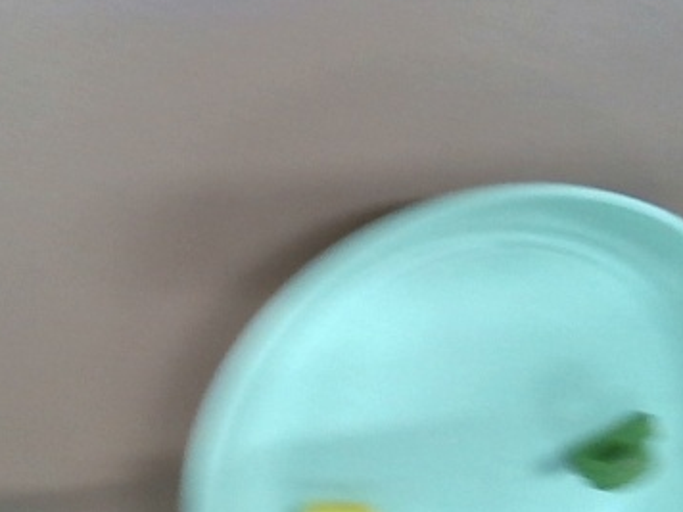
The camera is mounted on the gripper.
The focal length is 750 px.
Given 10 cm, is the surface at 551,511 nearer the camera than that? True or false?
False
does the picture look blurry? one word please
yes
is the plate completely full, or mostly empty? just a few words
mostly empty
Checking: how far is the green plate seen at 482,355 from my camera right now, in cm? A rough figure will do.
Approx. 24 cm
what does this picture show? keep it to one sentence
a blurry view of part of a pale green plate on a brownish surface, with a small dark green item on it and a bit of something yellow at the bottom edge of the photo.
